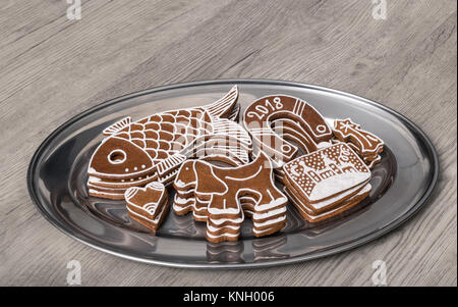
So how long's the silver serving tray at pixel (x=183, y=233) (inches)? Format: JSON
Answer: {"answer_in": 13.8}
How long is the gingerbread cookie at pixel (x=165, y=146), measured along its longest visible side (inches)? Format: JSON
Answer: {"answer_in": 5.5}
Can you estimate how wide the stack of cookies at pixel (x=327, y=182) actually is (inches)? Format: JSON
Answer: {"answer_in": 2.8}
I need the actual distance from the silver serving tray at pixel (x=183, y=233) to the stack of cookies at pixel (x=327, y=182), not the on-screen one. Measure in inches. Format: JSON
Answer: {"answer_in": 5.0}
